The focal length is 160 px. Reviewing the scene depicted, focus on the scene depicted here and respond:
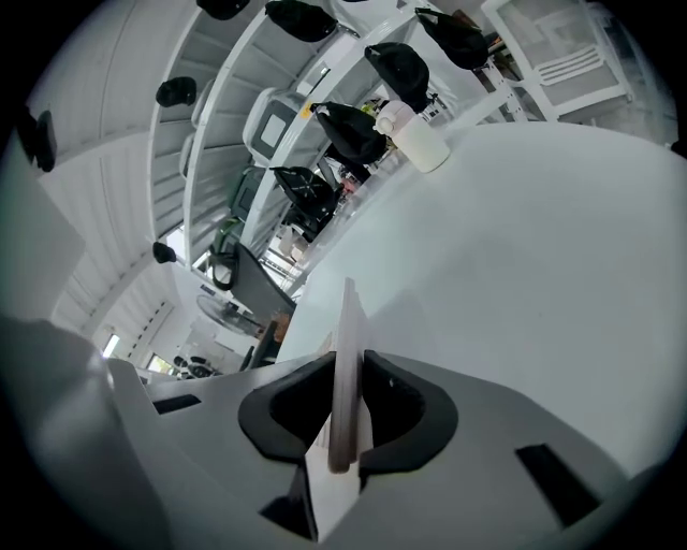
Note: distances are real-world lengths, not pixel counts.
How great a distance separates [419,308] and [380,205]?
33.4 cm

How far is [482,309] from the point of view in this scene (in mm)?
89

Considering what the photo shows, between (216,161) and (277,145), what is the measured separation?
485 millimetres

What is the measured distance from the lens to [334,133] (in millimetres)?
407

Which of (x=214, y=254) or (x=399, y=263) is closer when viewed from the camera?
(x=399, y=263)

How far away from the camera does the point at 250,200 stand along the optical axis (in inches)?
29.49

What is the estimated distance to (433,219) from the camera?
0.186m

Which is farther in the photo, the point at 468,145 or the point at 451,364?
the point at 468,145

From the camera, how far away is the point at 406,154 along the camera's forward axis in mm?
256

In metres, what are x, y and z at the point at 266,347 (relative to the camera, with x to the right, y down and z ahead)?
(-0.279, 0.245, 0.485)

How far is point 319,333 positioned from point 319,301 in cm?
10.4

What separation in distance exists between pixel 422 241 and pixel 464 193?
78mm

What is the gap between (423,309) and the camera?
5.18 inches

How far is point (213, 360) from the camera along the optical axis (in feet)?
9.505

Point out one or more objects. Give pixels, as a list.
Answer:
- calculator [346, 355]

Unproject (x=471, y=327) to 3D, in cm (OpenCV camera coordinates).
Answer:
(8.0, 3.5, 9.0)

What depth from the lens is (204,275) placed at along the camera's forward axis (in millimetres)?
3682
